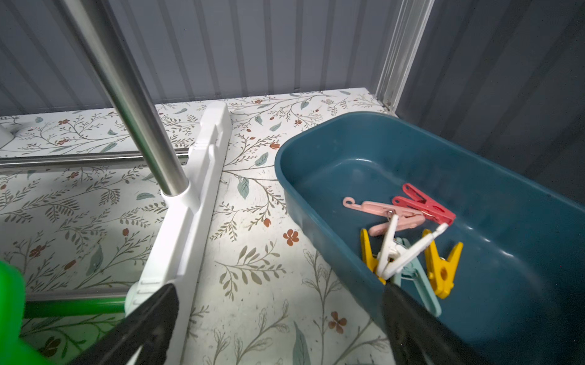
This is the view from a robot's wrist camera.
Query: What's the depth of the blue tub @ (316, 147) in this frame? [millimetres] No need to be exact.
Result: Approximately 243 mm.
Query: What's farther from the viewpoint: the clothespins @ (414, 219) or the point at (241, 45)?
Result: The point at (241, 45).
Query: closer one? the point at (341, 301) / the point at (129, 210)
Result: The point at (341, 301).
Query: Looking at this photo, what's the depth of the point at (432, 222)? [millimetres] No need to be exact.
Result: Approximately 222 mm.
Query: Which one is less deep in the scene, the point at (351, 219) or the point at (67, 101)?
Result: The point at (351, 219).
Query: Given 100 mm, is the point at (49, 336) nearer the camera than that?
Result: Nope.
